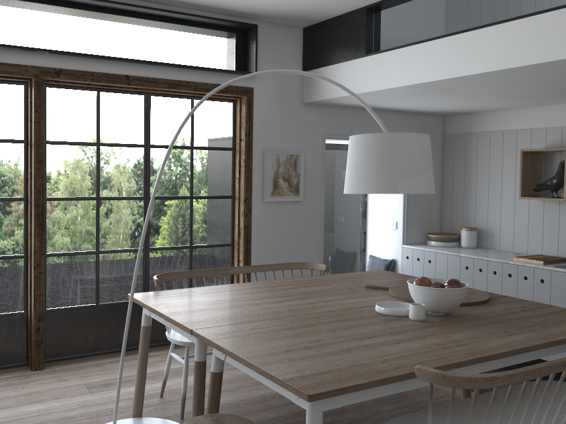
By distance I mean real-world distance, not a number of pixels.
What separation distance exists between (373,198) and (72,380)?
12.5 ft

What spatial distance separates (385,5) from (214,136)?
1.79m

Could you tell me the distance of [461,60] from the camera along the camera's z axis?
3976 mm

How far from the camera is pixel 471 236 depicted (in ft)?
20.0

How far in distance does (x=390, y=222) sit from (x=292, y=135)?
1682 millimetres

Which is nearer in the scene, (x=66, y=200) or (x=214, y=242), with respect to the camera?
(x=66, y=200)

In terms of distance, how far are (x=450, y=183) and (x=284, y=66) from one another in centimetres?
236

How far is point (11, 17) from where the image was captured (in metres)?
4.23

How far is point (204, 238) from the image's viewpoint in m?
5.22

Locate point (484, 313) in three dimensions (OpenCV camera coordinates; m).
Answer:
(1.08, 0.54, 3.23)

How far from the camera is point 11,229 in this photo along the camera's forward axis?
434 cm

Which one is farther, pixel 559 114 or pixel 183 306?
pixel 559 114

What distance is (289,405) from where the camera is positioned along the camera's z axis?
12.6 feet

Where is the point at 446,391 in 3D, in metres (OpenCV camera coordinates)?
(1.13, 1.24, 4.17)

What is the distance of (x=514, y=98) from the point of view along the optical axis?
5.11 meters

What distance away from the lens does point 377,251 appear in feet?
21.9

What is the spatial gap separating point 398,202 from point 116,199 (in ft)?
10.0

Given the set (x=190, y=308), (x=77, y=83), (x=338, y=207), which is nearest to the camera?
(x=190, y=308)

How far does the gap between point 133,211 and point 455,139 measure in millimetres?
3558

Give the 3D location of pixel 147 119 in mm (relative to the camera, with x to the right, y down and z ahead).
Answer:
(-1125, -769, 4864)

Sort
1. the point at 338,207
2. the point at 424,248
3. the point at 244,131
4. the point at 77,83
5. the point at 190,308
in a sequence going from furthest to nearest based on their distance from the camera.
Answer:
the point at 338,207 > the point at 424,248 > the point at 244,131 > the point at 77,83 > the point at 190,308

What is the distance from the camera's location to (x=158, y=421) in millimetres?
3500

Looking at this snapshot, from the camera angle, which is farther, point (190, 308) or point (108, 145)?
point (108, 145)
